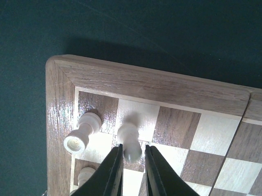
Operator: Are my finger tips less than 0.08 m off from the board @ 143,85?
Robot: yes
